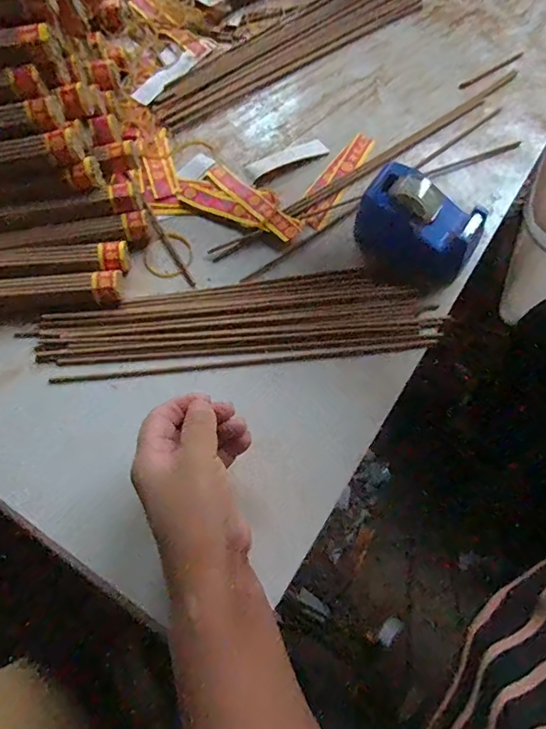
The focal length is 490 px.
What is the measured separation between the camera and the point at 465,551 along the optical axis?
0.73 m

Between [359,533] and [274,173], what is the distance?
550 mm

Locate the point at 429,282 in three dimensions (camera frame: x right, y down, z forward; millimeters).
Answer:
(129, -67, 401)

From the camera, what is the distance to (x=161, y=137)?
0.48 metres

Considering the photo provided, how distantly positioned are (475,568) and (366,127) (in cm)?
62.0

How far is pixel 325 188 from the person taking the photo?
45.1 cm

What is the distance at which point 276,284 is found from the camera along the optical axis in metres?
0.42

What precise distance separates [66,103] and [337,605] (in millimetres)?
704

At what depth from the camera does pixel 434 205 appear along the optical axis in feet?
1.28

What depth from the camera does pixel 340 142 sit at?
471 millimetres

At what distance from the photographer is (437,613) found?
712 mm

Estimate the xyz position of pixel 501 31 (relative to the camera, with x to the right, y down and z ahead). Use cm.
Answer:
(23.7, -34.5, 50.5)

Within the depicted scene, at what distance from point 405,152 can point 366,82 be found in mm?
95

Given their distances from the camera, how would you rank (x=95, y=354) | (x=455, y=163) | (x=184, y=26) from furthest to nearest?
(x=184, y=26), (x=455, y=163), (x=95, y=354)

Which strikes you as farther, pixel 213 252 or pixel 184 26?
pixel 184 26

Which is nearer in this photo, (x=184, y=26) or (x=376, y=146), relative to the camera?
(x=376, y=146)

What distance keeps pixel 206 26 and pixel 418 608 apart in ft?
2.64

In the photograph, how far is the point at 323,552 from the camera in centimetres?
74.5

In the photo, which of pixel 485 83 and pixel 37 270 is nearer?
pixel 37 270

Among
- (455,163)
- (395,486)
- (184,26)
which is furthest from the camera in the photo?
(395,486)

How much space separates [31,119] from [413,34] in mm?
389

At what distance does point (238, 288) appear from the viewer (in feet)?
1.38

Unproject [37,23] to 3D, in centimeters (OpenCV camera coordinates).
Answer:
(-18.3, -26.4, 37.8)
